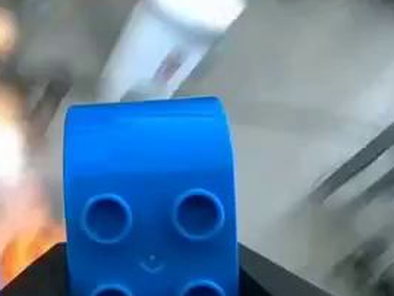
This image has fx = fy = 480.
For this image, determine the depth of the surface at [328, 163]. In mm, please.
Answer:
Looks like 3279 mm.
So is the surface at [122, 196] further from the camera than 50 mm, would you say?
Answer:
yes
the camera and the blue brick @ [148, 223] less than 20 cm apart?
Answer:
yes
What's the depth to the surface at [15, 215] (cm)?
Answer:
Looks like 56.6 cm.
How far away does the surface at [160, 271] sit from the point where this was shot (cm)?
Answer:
It's 8.5 cm away.
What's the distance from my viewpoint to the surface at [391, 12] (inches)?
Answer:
Maybe 228.2 in.
